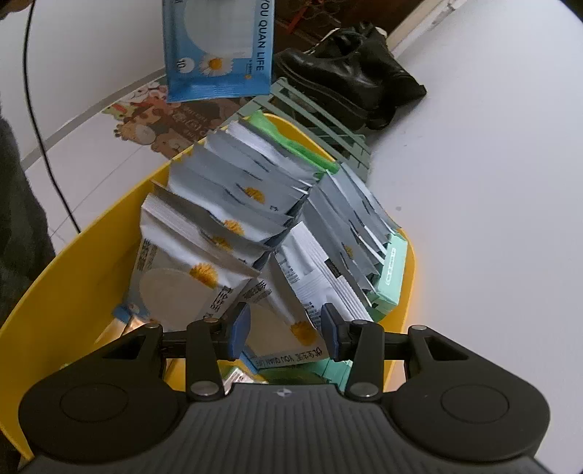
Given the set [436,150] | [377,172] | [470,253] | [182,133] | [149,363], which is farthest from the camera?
[182,133]

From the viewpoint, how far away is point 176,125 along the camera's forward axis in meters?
1.35

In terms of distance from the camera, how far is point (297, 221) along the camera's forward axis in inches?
6.89

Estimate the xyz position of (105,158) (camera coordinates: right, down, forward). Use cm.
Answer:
(-87.8, -41.4, 106.6)

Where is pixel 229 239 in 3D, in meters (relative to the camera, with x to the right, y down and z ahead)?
(-0.034, -0.003, 0.163)

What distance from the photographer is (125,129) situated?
118.5 cm

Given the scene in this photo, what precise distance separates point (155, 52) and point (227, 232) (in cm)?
188.2

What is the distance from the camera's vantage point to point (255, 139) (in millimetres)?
204

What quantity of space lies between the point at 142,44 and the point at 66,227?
1209mm

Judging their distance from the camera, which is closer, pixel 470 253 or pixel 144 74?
pixel 470 253

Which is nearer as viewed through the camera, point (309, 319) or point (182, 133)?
point (309, 319)

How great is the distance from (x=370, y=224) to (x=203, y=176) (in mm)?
135

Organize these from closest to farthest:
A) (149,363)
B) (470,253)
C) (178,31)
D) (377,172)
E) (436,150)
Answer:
(149,363) < (178,31) < (470,253) < (436,150) < (377,172)

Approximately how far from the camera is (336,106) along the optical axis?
1.889ft

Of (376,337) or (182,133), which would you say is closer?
(376,337)

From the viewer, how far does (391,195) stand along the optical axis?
14.61 inches

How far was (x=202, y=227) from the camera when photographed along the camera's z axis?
162 millimetres

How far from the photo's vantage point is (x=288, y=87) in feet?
1.72

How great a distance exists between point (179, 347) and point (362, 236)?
16.1cm

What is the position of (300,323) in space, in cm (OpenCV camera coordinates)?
(1.0, 5.0, 16.3)

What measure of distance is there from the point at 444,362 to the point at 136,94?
1.85 meters

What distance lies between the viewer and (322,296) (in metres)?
0.16

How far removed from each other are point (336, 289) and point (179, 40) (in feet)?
0.71
